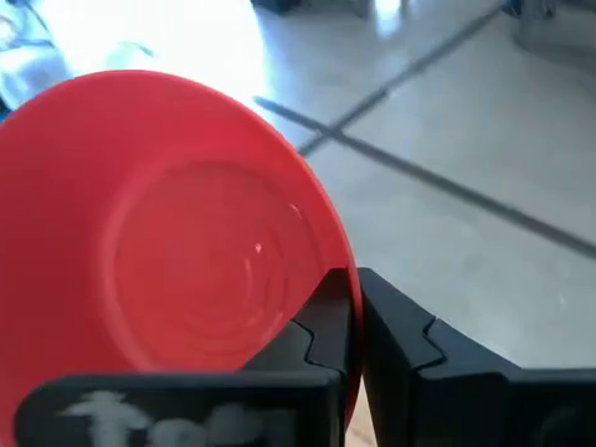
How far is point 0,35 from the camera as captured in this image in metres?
3.148

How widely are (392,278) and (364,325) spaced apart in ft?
4.588

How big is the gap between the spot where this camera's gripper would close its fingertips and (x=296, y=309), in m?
0.041

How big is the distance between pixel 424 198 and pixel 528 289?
551mm

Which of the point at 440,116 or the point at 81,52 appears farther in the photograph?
the point at 81,52

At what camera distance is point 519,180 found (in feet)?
5.648

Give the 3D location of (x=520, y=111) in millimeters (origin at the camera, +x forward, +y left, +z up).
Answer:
(2070, -1188, 598)

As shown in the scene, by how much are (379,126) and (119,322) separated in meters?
2.070

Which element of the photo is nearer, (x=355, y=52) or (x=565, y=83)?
(x=565, y=83)

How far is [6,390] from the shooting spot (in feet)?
0.411

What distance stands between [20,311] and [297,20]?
3411mm

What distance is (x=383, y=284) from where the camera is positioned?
9.4 cm

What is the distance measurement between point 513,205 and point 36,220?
178.8 centimetres

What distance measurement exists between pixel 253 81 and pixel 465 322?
191.2 centimetres

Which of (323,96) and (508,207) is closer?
(508,207)

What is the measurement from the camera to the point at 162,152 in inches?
5.49

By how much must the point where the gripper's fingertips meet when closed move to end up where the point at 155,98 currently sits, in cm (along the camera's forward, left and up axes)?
(1.1, 5.8, 5.4)

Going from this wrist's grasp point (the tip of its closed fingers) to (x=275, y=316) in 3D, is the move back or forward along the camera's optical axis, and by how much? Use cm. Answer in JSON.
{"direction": "forward", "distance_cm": 3.8}

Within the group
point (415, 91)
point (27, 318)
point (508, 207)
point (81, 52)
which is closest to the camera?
point (27, 318)

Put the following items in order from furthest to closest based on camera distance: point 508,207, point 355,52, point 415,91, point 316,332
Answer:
point 355,52
point 415,91
point 508,207
point 316,332

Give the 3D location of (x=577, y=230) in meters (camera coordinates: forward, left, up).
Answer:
(1.507, -1.094, -0.027)

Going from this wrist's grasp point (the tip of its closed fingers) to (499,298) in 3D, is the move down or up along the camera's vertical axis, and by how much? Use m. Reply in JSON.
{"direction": "down", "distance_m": 0.240}

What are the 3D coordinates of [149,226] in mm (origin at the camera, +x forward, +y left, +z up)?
(150, 54, -1)

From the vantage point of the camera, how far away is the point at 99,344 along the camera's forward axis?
14.6 cm

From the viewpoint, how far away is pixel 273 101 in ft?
7.698

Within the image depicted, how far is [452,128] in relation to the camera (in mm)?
2015

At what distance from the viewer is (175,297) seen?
0.501 ft
